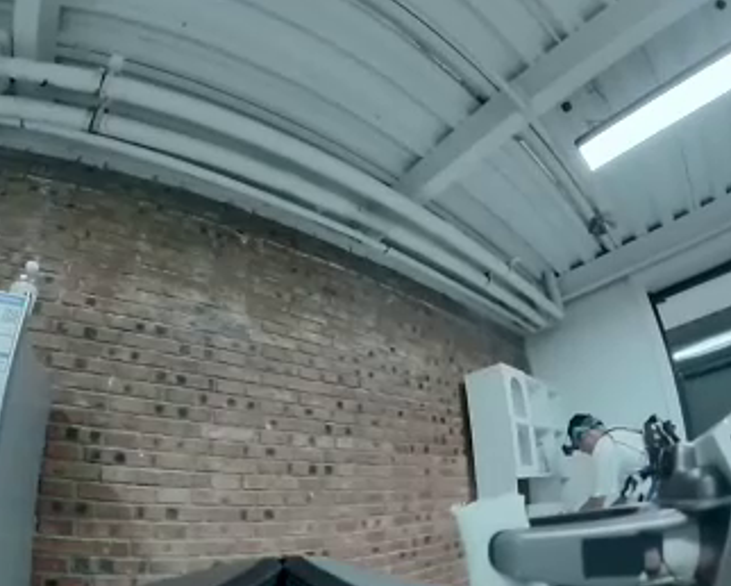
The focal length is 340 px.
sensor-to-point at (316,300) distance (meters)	1.63
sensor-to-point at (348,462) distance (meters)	1.32
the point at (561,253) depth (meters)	2.78
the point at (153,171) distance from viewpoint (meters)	1.34
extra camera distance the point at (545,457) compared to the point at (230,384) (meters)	0.94
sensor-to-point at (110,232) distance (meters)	1.10
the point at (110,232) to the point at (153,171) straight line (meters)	0.39
